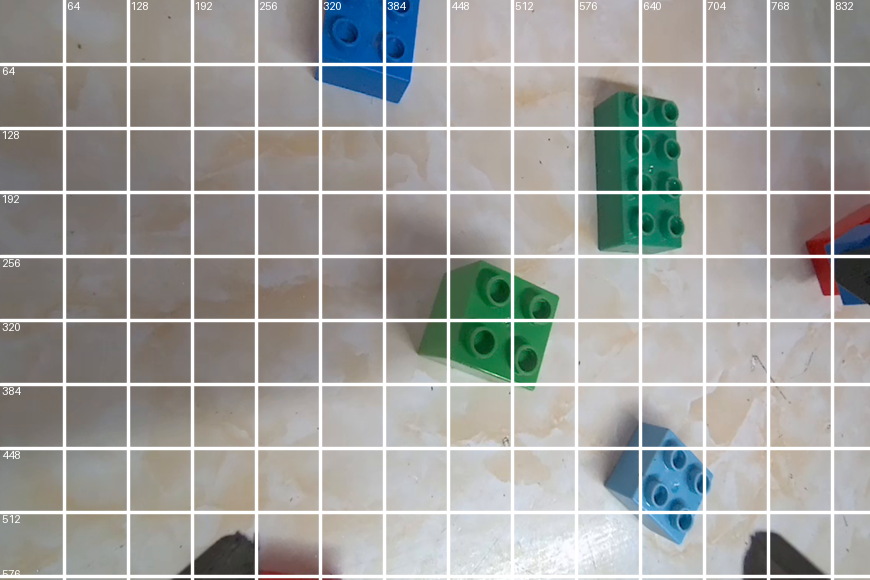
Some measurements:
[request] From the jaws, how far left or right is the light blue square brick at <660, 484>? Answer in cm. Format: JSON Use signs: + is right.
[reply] {"right_cm": 6.7}
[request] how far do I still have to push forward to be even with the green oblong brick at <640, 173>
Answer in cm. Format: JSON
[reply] {"estimate_cm": 14.9}
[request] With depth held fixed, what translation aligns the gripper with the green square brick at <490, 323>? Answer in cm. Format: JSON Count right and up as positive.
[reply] {"right_cm": -0.1, "up_cm": 0.4}
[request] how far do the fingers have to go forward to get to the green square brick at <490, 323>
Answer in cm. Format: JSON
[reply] {"estimate_cm": 7.7}
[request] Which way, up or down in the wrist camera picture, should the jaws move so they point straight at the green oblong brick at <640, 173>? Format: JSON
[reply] {"estimate": "up"}
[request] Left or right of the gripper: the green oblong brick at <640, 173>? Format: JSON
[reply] {"estimate": "right"}
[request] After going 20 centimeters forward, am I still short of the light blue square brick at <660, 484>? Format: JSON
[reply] {"estimate": false}
